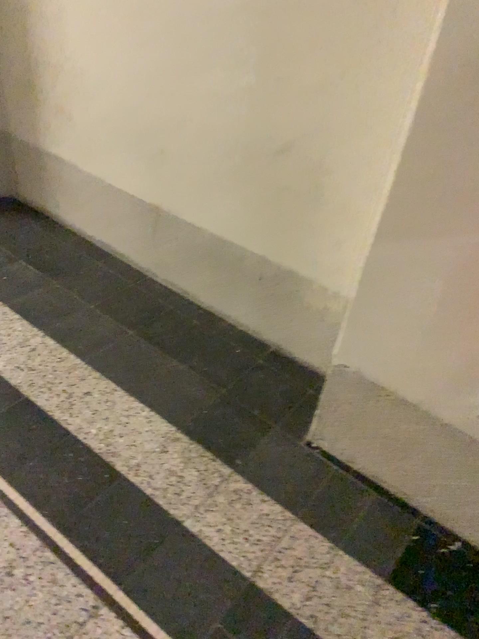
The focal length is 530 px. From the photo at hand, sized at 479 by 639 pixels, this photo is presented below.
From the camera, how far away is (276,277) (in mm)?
1681

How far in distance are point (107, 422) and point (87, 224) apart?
1.01 metres

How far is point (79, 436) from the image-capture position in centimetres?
143

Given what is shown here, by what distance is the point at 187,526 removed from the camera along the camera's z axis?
126cm

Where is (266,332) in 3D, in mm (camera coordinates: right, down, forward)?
(97, 66, 1821)

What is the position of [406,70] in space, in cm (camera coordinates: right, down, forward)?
(37, -54, 118)

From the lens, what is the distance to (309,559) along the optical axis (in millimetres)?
1234

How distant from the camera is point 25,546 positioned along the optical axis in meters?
1.18

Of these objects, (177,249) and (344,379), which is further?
(177,249)

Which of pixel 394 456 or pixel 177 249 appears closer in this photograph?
pixel 394 456

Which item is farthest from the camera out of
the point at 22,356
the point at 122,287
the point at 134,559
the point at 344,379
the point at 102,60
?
the point at 122,287

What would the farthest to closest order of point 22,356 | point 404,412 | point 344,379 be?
point 22,356
point 344,379
point 404,412

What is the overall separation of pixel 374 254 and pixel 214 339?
0.81 meters

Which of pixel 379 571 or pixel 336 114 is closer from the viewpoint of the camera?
pixel 379 571

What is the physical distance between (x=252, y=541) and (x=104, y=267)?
1241 mm

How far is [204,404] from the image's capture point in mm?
1584

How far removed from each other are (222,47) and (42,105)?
0.94 meters

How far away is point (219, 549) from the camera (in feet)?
4.03

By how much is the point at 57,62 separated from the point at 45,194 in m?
0.59

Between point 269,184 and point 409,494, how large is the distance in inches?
36.8

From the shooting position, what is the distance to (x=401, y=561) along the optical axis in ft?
4.14

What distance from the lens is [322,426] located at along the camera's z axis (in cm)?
148

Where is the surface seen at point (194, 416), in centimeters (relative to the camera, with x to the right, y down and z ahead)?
(-13, 30, 154)
